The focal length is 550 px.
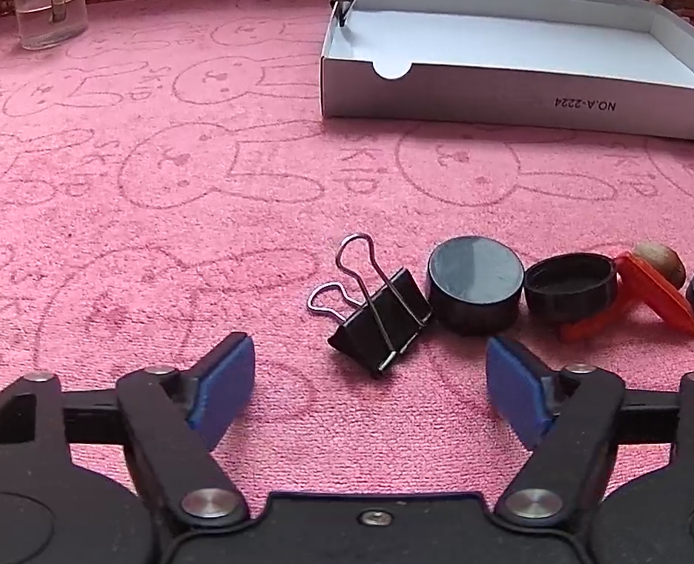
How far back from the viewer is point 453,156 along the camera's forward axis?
0.871 feet

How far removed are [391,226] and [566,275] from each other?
0.242 feet

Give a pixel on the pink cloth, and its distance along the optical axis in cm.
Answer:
(81,225), 22.7 cm

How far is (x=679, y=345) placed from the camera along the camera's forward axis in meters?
0.175

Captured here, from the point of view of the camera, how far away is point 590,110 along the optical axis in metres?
0.276

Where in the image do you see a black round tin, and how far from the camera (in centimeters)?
[477,283], 17.7 centimeters

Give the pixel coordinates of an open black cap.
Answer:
(573, 286)

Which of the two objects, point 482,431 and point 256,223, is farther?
point 256,223

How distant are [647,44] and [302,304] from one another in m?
0.420

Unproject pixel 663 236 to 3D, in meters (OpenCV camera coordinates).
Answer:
(0.142, -0.017, 0.219)

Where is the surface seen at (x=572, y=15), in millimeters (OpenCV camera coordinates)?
(207, -241, 436)

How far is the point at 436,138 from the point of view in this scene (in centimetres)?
27.9

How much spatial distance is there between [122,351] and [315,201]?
0.106 meters

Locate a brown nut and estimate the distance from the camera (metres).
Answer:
(660, 261), 0.185 metres

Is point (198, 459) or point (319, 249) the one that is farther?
point (319, 249)

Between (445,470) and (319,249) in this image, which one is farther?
(319,249)

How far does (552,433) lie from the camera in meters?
0.079

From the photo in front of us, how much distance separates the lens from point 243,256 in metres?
0.213

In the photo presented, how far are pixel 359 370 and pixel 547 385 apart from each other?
0.079 metres

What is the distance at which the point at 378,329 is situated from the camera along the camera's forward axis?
172mm

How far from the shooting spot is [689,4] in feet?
1.699
